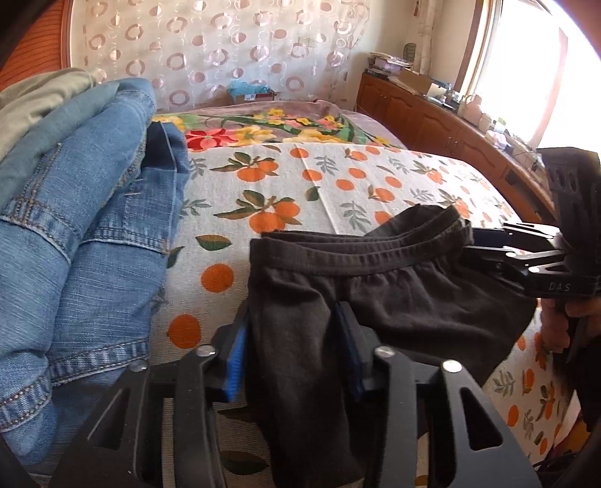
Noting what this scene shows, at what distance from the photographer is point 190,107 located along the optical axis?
4.593 ft

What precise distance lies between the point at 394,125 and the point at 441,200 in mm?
1684

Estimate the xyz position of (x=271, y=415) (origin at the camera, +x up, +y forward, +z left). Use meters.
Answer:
(-0.077, 0.088, 0.011)

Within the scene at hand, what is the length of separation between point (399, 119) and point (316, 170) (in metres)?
1.724

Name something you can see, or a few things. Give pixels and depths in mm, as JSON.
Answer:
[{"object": "elastic waistband", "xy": [356, 255], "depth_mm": 127}, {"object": "bed sheet", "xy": [319, 188], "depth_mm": 206}, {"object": "floral blanket", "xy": [263, 128], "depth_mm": 854}]

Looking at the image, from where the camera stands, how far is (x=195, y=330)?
114 millimetres

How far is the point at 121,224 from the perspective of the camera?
10.2 centimetres

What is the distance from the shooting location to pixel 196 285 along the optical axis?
0.430ft

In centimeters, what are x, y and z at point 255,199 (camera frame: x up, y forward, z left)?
(4.2, 18.5, 3.2)

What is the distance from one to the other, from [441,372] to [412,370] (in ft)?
0.042

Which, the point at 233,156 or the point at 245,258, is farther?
the point at 233,156

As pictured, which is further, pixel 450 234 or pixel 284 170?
pixel 284 170

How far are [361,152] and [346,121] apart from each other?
980 mm

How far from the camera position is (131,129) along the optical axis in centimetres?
10.6

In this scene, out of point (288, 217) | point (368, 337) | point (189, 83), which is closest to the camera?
point (368, 337)

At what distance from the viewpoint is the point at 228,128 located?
0.841 m

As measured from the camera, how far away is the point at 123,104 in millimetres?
97

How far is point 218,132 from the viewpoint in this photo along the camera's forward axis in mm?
798
